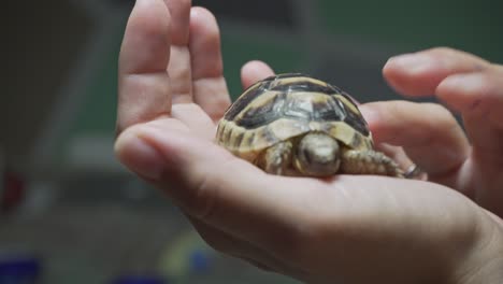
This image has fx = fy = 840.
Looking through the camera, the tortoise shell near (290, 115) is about 24.9 cm away.
